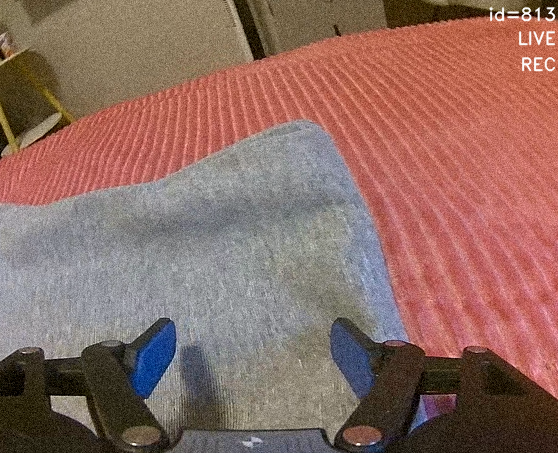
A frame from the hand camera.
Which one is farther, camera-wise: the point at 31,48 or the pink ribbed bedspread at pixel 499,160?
The point at 31,48
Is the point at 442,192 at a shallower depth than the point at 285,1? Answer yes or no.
Yes
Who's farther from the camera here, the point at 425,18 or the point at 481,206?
The point at 425,18
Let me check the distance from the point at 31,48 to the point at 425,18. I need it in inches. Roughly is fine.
76 inches
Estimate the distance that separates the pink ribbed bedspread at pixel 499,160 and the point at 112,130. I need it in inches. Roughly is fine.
18 inches
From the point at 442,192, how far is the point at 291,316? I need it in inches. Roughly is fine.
5 inches
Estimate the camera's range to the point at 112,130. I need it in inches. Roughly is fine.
18 inches
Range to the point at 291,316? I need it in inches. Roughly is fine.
6 inches
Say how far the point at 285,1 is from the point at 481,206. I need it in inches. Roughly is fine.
49 inches
